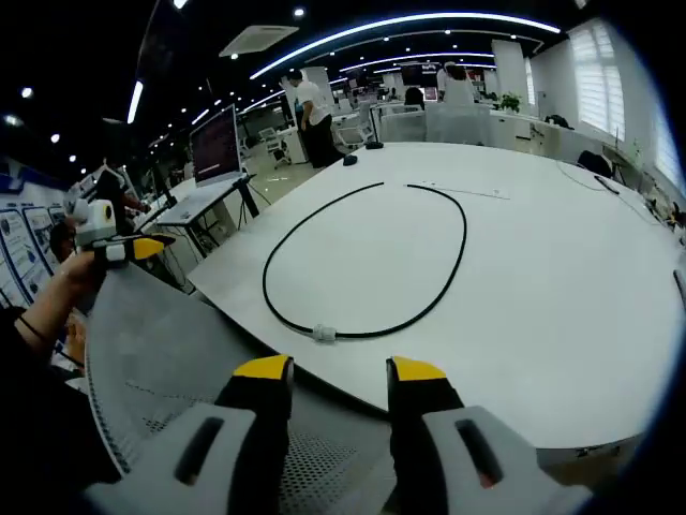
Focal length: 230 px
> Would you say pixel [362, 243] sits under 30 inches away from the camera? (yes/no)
Yes.
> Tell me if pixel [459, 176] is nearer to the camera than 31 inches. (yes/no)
Yes.
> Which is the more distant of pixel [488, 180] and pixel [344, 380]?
Pixel [488, 180], it's more distant.
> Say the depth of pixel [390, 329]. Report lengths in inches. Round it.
Close to 11 inches.
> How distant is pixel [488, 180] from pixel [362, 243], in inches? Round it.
Approximately 15 inches.
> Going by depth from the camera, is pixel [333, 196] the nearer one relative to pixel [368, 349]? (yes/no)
No.
